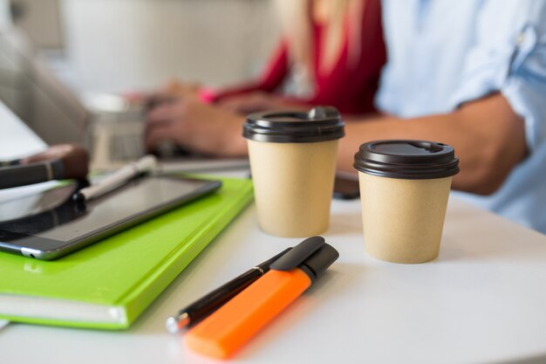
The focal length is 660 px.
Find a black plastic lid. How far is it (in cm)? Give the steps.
Pixel: (406, 160)
Endpoints: (354, 157), (458, 161)
Size in pixels = sqrt((458 - 354)^2 + (161 - 157)^2) = 104 px
Physical size ≈ 6.4 cm
Depth = focal length * physical size / size in pixels = 660 * 6.4 / 104 = 40.6 cm
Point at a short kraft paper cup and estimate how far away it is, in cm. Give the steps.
Pixel: (293, 169)
Endpoints: (291, 236), (295, 112)
Size in pixels = sqrt((295 - 291)^2 + (236 - 112)^2) = 124 px
Physical size ≈ 8.7 cm
Depth = focal length * physical size / size in pixels = 660 * 8.7 / 124 = 46.3 cm
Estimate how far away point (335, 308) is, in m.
0.370
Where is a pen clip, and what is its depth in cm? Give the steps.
Pixel: (298, 254)
Endpoints: (273, 269), (324, 238)
Size in pixels = sqrt((324 - 273)^2 + (269 - 238)^2) = 60 px
Physical size ≈ 3.5 cm
Depth = focal length * physical size / size in pixels = 660 * 3.5 / 60 = 38.5 cm
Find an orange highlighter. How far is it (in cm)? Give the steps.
Pixel: (262, 299)
Endpoints: (197, 352), (330, 245)
Size in pixels = sqrt((330 - 197)^2 + (352 - 245)^2) = 171 px
Physical size ≈ 9.3 cm
Depth = focal length * physical size / size in pixels = 660 * 9.3 / 171 = 35.9 cm
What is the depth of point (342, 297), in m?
0.383
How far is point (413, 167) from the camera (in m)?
0.396
